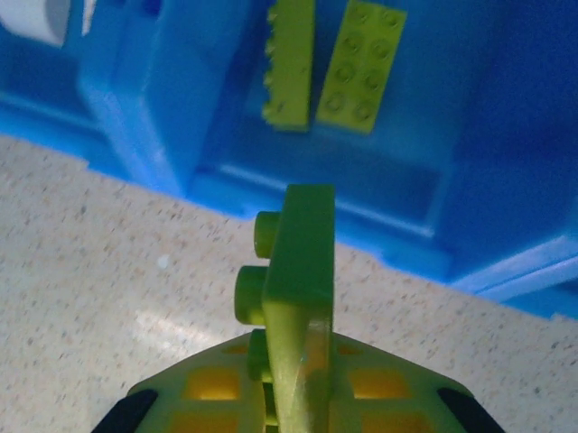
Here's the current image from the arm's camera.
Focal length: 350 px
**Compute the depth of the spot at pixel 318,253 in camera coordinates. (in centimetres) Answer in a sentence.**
Looking through the camera, the spot at pixel 318,253 is about 6.4 cm away.

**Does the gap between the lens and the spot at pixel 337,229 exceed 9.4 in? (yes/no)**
No

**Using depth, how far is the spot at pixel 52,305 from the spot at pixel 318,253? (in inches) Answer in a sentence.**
The distance separating the spot at pixel 52,305 and the spot at pixel 318,253 is roughly 9.9 in.

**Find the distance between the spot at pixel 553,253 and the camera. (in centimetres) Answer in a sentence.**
The estimated depth of the spot at pixel 553,253 from the camera is 11.0 cm.

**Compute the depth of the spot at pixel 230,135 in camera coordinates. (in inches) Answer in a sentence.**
Seen from the camera, the spot at pixel 230,135 lies at a depth of 8.3 in.

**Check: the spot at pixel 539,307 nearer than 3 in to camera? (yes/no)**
No

